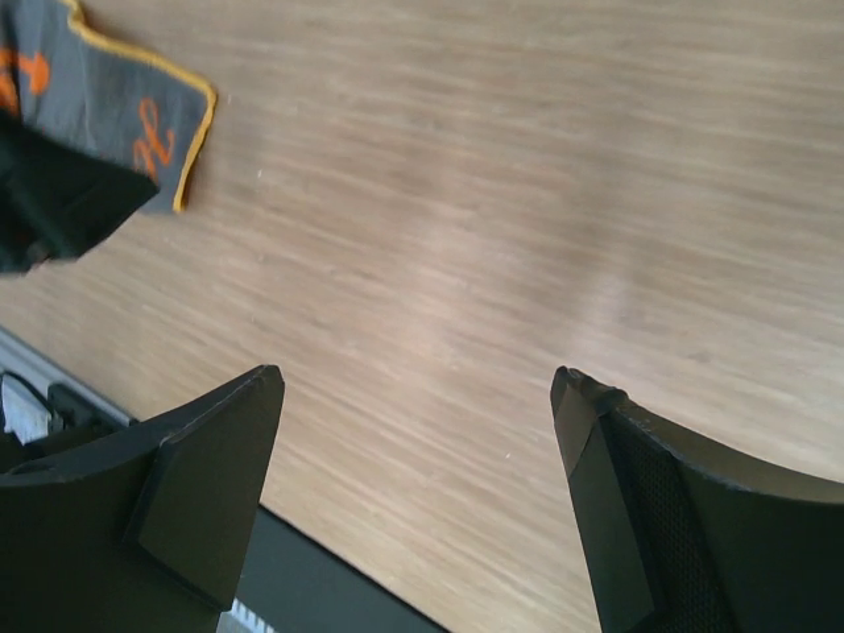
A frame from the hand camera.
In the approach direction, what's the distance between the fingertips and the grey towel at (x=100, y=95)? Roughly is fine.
The grey towel at (x=100, y=95): 0.33 meters.
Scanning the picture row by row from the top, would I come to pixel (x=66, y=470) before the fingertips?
Nope.
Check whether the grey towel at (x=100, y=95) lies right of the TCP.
nope
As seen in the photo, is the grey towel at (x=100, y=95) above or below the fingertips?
In the photo, the grey towel at (x=100, y=95) is above the fingertips.
